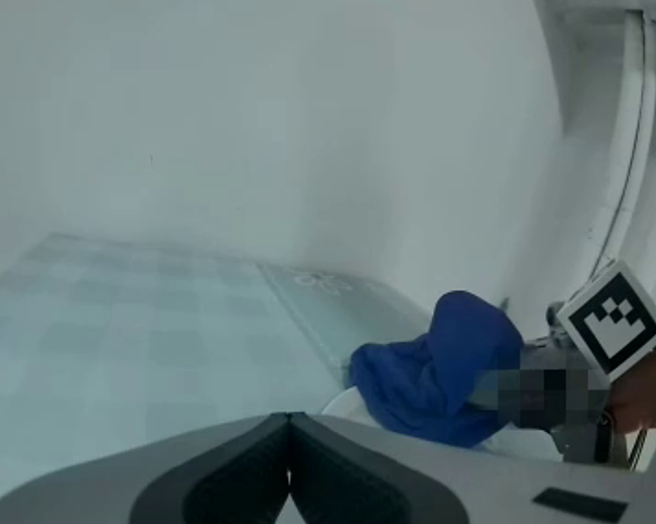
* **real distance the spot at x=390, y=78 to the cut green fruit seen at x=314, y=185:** No cut green fruit in this image
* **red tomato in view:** N
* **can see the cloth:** Y
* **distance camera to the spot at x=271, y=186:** 0.553m
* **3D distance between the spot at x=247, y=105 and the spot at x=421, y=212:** 0.517m
